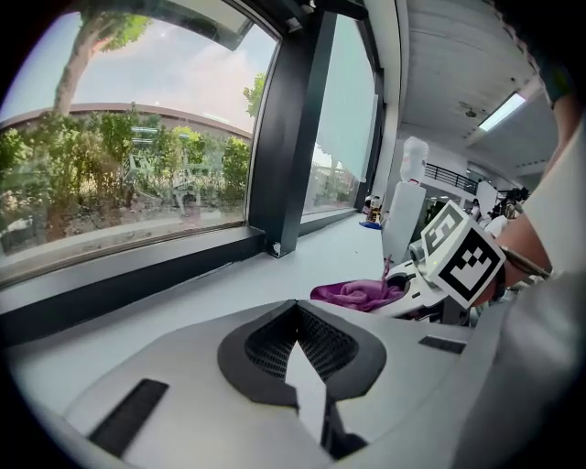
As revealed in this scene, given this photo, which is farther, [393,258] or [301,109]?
[393,258]

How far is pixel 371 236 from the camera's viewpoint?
0.67 meters

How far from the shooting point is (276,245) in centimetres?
30.8

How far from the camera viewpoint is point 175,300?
14.7cm

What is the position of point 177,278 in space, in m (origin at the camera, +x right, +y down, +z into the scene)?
(-0.180, 0.068, 0.168)

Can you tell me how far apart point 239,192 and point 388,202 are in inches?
101.82

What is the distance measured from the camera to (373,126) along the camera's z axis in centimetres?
132.5

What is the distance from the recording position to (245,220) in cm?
34.5

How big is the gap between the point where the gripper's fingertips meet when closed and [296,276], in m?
0.16

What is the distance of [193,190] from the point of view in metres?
0.23

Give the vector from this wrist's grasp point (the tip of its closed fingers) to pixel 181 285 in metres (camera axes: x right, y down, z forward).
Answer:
(-0.186, 0.028, 0.064)

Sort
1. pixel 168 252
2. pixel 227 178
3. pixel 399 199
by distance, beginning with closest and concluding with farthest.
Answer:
pixel 168 252, pixel 227 178, pixel 399 199

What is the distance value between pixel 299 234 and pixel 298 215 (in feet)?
0.51

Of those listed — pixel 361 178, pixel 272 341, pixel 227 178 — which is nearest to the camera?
pixel 272 341

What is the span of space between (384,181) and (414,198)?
1.17 m

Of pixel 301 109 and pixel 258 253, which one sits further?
pixel 258 253

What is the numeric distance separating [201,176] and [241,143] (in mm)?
119

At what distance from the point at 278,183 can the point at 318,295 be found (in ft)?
0.74

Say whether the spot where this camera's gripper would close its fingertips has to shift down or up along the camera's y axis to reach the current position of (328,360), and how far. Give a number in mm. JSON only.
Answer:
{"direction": "down", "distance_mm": 27}

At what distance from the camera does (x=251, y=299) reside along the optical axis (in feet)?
0.63

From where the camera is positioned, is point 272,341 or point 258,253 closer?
point 272,341

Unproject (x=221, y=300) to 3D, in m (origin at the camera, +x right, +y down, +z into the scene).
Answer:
(-0.108, 0.098, 0.176)

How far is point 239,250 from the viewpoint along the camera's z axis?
26.6cm

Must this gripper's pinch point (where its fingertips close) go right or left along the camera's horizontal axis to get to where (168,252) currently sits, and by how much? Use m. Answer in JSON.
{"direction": "left", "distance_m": 0.201}

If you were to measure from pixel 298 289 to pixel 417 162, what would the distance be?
5.379 feet

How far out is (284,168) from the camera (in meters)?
0.26

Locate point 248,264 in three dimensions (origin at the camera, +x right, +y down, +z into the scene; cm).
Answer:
(-9.5, 6.3, 27.2)
